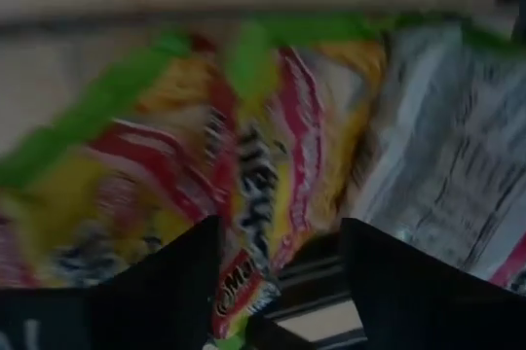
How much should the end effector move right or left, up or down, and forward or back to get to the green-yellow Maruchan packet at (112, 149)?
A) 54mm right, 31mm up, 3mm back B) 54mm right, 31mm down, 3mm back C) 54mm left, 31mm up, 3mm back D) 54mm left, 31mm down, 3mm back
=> C
